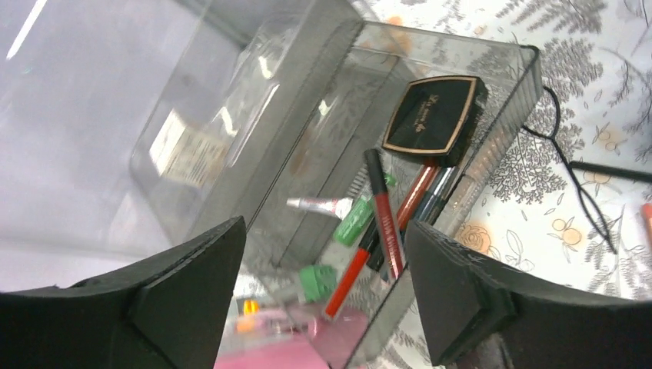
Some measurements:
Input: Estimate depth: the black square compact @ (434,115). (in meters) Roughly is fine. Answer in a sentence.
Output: The range from the camera to the black square compact @ (434,115) is 0.24 m.
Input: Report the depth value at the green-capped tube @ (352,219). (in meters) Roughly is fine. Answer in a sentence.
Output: The green-capped tube @ (352,219) appears at a camera distance of 0.27 m.
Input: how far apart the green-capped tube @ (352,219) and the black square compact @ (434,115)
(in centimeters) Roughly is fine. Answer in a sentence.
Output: distance from the green-capped tube @ (352,219) to the black square compact @ (434,115) is roughly 10 cm
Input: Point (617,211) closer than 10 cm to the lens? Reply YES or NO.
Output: NO
